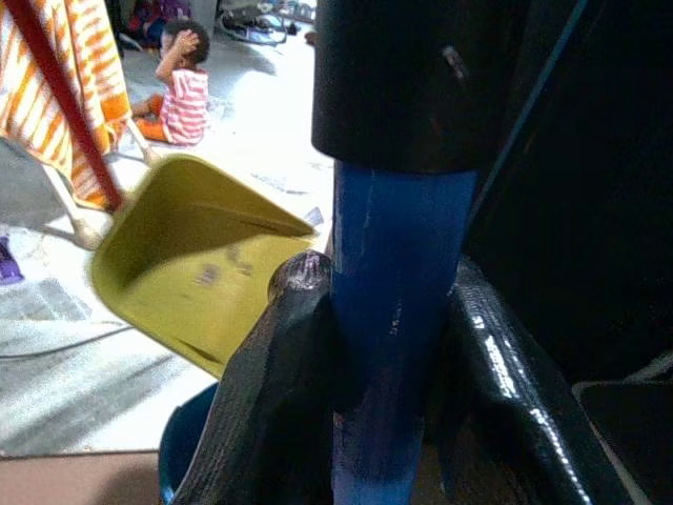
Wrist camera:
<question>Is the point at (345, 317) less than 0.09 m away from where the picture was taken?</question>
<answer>Yes</answer>
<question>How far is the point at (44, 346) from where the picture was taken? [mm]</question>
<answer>The distance between the lens and the point at (44, 346) is 918 mm.</answer>
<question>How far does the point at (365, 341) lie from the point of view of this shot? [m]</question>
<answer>In this image, the depth of the point at (365, 341) is roughly 0.069 m.</answer>
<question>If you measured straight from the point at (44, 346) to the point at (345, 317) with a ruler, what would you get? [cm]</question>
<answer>The straight-line distance between the point at (44, 346) and the point at (345, 317) is 108.3 cm.</answer>
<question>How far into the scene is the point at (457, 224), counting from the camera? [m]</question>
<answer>The estimated depth of the point at (457, 224) from the camera is 0.062 m.</answer>
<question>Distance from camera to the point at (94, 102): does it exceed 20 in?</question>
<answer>Yes</answer>
